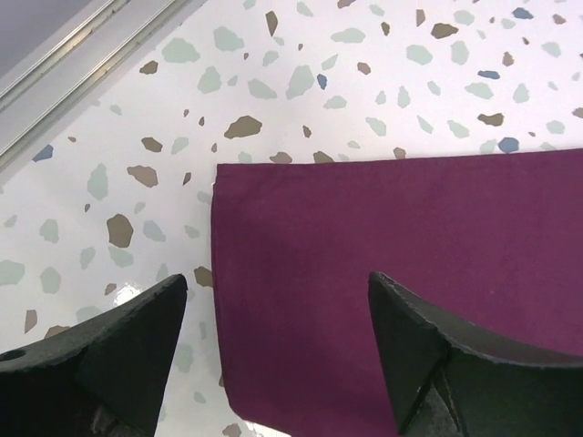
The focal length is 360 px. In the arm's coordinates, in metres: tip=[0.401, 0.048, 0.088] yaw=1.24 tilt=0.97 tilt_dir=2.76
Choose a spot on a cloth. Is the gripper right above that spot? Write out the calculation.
Cloth: pixel (478, 234)
Spot straight below the gripper: (273, 276)
Gap right in the picture ≈ 0.138 m
Gap up in the picture ≈ 0.028 m
Picture right, in the arm's axes = (cos(yaw), sin(yaw)) = (cos(1.24), sin(1.24)) = (0.325, 0.946)
Picture up, in the arm's axes = (-sin(yaw), cos(yaw)) = (-0.946, 0.325)
Move = gap right × picture right + gap up × picture up = 0.138 × (0.325, 0.946) + 0.028 × (-0.946, 0.325) = (0.018, 0.140) m
Target = tip + move = (0.401, 0.048) + (0.018, 0.140) = (0.419, 0.188) m
Length of the move = √(0.018² + 0.140²) = 0.141 m
Lined up (within 0.02 m)? 0.141 ≥ 0.02, so no
